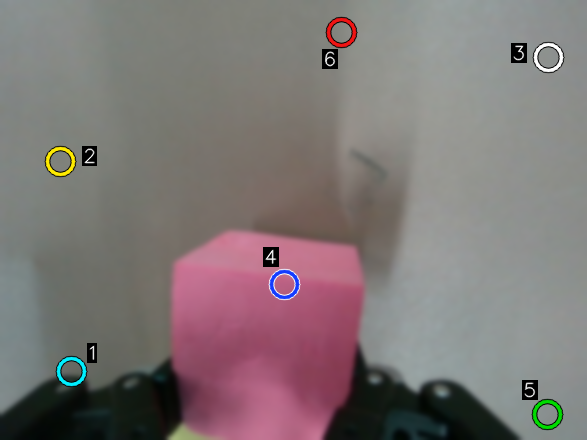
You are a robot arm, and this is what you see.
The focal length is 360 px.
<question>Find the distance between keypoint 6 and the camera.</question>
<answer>Approximately 14.7 cm.</answer>
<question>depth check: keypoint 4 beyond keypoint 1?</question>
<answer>No.</answer>
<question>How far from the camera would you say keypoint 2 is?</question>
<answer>Approximately 17.8 cm.</answer>
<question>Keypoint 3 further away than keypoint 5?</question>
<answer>No.</answer>
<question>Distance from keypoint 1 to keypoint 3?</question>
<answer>Approximately 28.6 cm.</answer>
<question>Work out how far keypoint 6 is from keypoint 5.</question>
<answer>Approximately 20.5 cm.</answer>
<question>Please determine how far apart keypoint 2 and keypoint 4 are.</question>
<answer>Approximately 14.3 cm.</answer>
